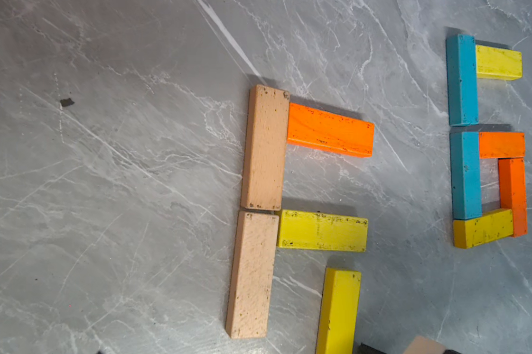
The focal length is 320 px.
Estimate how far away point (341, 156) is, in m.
0.290
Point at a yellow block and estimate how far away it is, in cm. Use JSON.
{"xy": [341, 281], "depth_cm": 27.7}
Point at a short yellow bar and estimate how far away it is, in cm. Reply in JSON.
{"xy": [487, 228], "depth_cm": 36.0}
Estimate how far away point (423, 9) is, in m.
0.333
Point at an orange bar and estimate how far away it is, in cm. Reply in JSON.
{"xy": [320, 130], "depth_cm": 26.4}
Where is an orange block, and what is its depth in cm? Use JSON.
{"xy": [512, 186], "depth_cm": 38.2}
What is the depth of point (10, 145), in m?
0.189
